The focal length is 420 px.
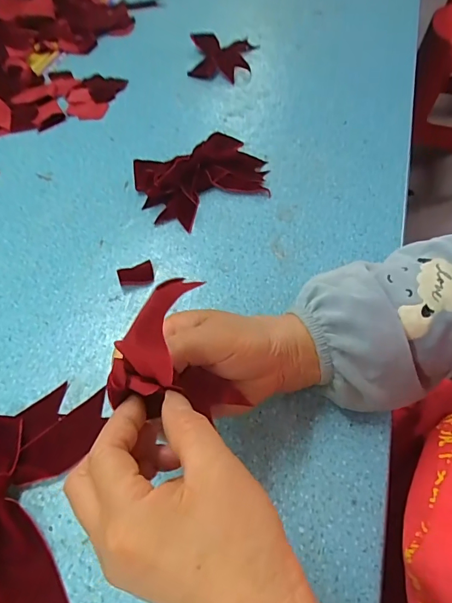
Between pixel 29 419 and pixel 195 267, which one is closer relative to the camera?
pixel 29 419

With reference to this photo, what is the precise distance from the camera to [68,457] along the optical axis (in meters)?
0.31

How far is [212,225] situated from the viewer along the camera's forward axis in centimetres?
45.3

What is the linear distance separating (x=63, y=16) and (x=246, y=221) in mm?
536

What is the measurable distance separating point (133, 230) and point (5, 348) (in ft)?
0.55

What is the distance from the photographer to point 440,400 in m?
0.42

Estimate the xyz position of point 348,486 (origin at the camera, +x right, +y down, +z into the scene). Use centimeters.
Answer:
(8.8, 13.2, 30.1)

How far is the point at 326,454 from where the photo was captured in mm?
314

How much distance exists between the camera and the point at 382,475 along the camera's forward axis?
0.30m

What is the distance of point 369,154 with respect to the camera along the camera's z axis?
0.52 metres

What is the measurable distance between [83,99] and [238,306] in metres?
0.41

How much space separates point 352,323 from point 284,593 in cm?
17.0

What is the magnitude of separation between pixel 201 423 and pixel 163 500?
41 mm

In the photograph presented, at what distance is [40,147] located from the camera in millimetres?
532

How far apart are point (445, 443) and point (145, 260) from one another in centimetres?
30.9

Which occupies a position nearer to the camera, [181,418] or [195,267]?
[181,418]

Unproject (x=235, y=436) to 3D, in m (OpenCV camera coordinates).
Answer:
(0.007, 0.103, 0.322)

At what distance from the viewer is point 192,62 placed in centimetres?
65.1

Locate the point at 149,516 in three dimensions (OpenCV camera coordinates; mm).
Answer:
(-31, 89, 174)

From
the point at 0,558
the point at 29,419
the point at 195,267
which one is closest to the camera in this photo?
the point at 0,558

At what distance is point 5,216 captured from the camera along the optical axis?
465 millimetres

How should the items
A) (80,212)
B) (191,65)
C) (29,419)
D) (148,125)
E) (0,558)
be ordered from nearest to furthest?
(0,558) → (29,419) → (80,212) → (148,125) → (191,65)

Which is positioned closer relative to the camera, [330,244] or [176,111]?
[330,244]
